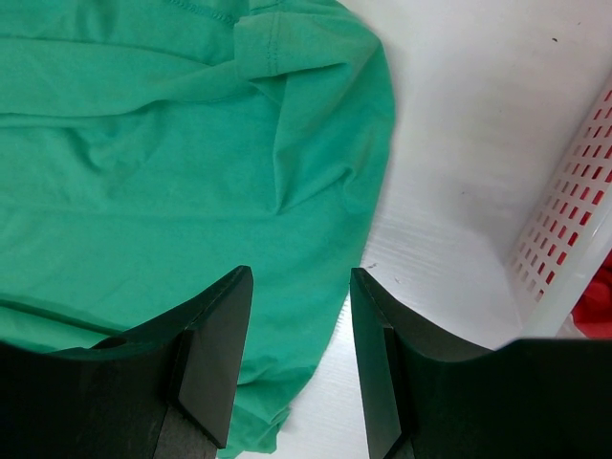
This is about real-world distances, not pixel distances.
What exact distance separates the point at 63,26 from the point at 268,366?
0.855 ft

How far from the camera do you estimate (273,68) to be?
0.580 feet

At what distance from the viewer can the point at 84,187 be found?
9.62 inches

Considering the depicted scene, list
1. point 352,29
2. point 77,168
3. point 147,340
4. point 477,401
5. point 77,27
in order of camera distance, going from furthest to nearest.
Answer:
point 77,168
point 77,27
point 352,29
point 147,340
point 477,401

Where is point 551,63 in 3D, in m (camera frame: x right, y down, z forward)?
(0.140, -0.096, 0.219)

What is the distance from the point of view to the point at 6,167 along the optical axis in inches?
9.79

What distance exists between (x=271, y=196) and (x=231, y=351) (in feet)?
0.449

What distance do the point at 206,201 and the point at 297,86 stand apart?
101mm

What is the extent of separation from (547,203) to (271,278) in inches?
7.19

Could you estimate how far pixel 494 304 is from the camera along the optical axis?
26.9cm

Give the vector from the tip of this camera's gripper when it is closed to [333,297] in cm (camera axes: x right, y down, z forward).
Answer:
(1.9, 3.1, 11.7)

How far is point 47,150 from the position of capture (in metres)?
0.242

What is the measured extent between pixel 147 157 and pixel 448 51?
197 millimetres

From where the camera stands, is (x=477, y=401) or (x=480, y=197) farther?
(x=480, y=197)

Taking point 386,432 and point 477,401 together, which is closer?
point 477,401

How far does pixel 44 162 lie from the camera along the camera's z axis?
0.802 ft

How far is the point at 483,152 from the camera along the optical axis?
0.236m

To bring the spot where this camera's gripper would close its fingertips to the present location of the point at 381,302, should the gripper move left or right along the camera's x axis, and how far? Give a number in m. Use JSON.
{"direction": "right", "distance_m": 0.024}

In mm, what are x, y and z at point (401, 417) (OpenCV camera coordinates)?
(15, 33, 64)

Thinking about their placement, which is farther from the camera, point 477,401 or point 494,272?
point 494,272

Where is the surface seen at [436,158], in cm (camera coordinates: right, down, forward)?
(7.8, -4.4, 23.9)

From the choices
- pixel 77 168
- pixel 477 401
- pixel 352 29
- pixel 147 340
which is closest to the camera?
pixel 477 401

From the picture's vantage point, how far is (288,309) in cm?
27.2

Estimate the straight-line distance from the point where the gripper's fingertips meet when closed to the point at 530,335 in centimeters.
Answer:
10.3

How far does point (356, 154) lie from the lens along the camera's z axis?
0.724 ft

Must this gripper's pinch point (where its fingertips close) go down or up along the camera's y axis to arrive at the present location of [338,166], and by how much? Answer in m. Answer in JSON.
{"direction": "up", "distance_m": 0.055}

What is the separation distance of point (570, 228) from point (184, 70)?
222 millimetres
